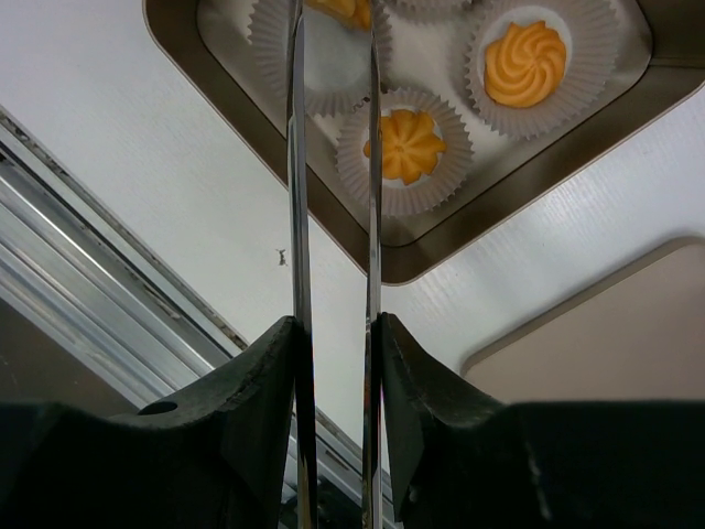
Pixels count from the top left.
Nudging the frilly white paper cup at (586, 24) so it sits further from the image's vertical centre line means moving it which way, right or left? Format: JSON -> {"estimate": "right"}
Which of the gripper's sides, left or right, faces the frilly white paper cup from the wrist camera's view? Format: JSON -> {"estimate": "right"}
